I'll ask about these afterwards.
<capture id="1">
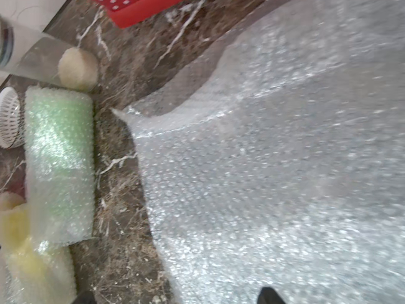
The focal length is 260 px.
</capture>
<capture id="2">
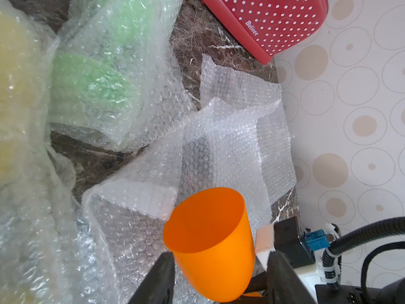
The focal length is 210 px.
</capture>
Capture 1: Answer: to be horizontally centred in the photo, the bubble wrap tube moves right.
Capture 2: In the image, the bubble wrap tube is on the left.
